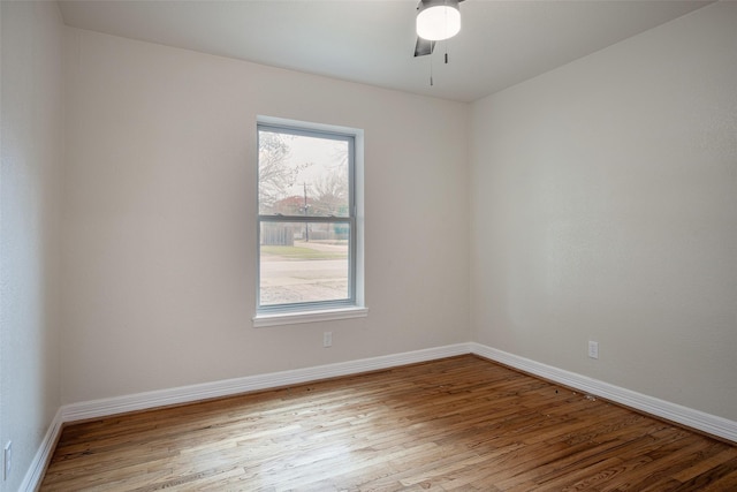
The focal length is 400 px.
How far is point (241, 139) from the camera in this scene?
316cm

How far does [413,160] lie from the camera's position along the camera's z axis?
3934 mm

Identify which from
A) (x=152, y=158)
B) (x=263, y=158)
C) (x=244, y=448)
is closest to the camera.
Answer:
(x=244, y=448)

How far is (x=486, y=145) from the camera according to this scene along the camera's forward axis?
4.07m

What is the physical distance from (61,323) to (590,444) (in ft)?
11.1

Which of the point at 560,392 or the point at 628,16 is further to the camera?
the point at 560,392

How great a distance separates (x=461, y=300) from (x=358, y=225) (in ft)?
4.57

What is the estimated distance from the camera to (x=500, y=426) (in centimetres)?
258

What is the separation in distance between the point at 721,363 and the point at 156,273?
373 cm

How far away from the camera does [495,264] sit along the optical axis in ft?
13.1

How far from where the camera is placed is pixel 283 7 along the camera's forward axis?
8.00ft

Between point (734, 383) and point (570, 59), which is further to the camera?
point (570, 59)

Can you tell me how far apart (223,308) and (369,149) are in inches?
73.8

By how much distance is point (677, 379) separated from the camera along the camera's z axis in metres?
2.62

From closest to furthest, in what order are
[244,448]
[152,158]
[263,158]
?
1. [244,448]
2. [152,158]
3. [263,158]

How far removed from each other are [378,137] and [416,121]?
1.56 feet

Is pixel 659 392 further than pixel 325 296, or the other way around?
pixel 325 296

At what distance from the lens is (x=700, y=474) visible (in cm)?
205

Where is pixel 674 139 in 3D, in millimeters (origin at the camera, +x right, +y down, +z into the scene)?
(2008, -696, 2627)

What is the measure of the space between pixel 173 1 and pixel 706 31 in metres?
3.24

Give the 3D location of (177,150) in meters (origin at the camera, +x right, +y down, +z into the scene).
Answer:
(-1.40, -0.70, 2.94)

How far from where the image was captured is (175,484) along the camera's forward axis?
6.47 feet

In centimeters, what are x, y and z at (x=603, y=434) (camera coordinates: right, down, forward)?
(145, 116, 246)
